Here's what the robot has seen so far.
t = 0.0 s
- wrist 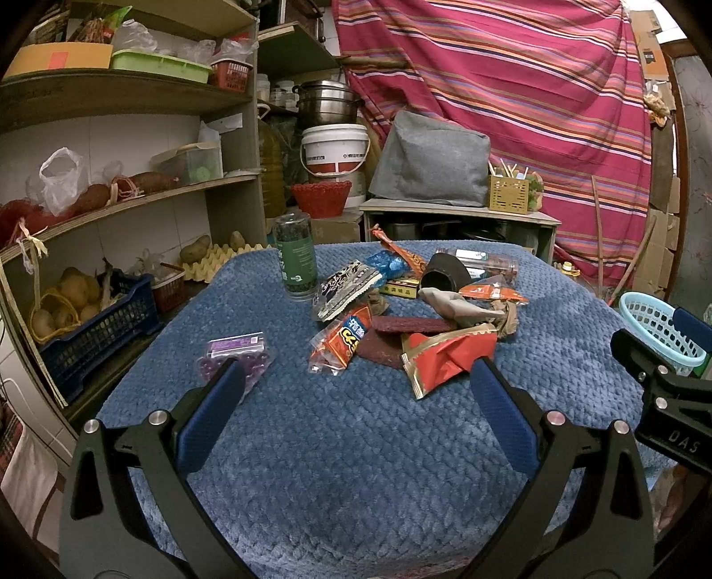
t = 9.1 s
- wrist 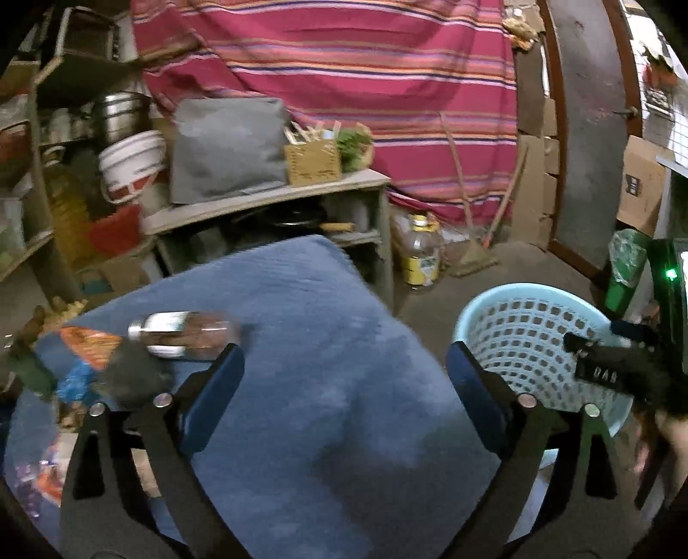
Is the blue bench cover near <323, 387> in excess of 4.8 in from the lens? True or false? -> True.
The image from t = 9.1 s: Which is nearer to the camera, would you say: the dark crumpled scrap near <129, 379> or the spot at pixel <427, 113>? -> dark crumpled scrap near <129, 379>
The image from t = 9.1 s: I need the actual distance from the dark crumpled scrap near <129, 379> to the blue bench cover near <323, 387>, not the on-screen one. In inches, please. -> 8.2
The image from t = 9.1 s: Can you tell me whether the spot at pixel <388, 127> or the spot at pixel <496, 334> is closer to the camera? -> spot at pixel <496, 334>
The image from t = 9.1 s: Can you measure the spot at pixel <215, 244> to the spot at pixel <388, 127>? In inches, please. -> 35.1
